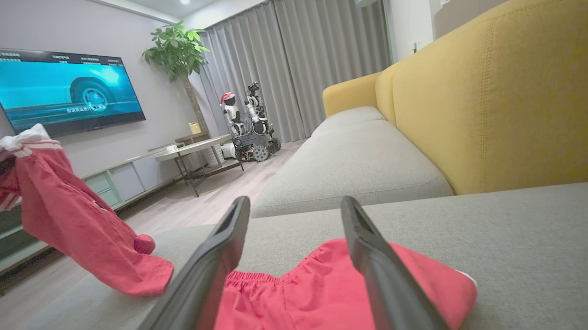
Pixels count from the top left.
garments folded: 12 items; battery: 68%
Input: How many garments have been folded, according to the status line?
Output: 12 items
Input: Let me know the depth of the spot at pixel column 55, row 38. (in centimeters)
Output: ~205 centimeters.
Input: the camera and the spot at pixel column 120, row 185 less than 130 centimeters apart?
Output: No.
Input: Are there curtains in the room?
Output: Yes, there are grey curtains at the back of the room.
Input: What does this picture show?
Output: It shows a living room seen from a robot's gripper, with red clothing on a sofa in front of it.
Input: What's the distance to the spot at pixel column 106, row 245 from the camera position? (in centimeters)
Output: ~35 centimeters.
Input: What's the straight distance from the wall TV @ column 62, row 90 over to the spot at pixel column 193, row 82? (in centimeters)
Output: ~201 centimeters.
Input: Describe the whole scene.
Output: A gripper's two dark fingers reach over red clothing on a grey sofa with a yellow back. Beyond it are a wall-mounted screen, a tall leafy plant, a table and a wheeled machine in front of grey curtains. Another red item with white trim is at the left.
